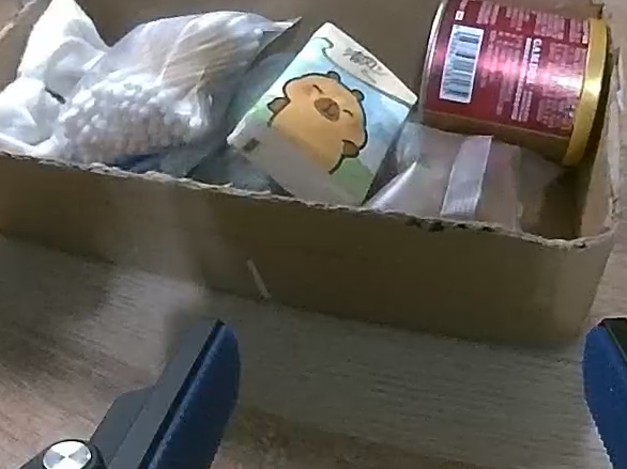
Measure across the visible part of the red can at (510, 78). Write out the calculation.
True span ~ 6.2 cm
Edges: (426, 64), (603, 95)
Span in pixels = sqrt((603 - 426)**2 + (95 - 64)**2) = 180 px
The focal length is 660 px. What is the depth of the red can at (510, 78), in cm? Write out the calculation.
Distance from the camera = focal length * true span / span in pixels = 660 * 6.2 / 180 = 22.7 cm
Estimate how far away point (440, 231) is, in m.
0.176
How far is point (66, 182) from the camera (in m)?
0.201
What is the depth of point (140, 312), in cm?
23.5
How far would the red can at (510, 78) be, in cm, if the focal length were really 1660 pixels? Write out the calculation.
Distance from the camera = focal length * true span / span in pixels = 1660 * 6.2 / 180 = 57.2 cm
